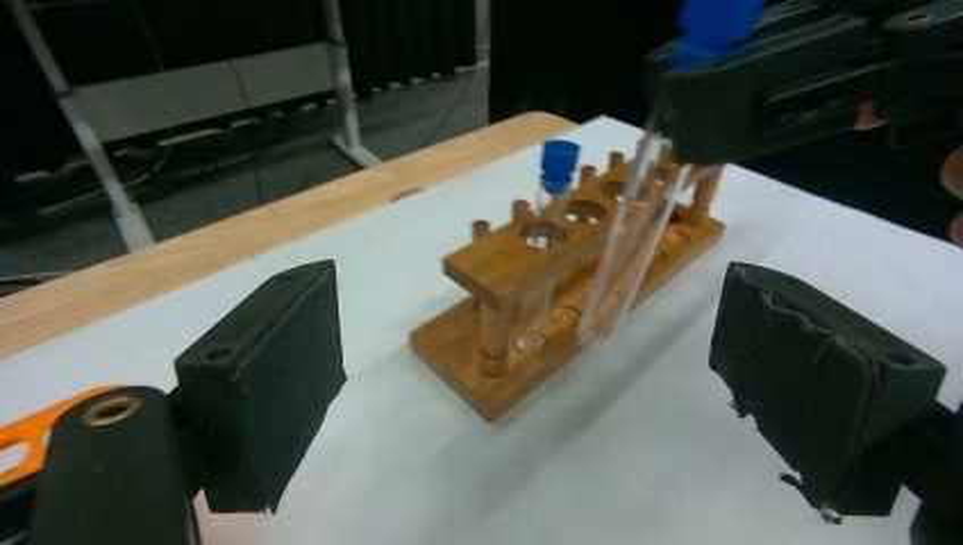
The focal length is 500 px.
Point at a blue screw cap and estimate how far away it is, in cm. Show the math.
Pixel: (559, 151)
Opposite edges: (555, 194), (562, 140)
Apparent size = √((562 - 555)² + (194 - 140)²) = 54 px
Actual size ≈ 2.3 cm
Distance from the camera = focal length · actual size / apparent size = 500 · 2.3 / 54 = 21.3 cm
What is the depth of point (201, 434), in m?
0.074
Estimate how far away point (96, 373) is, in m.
0.268
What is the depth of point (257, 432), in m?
0.076
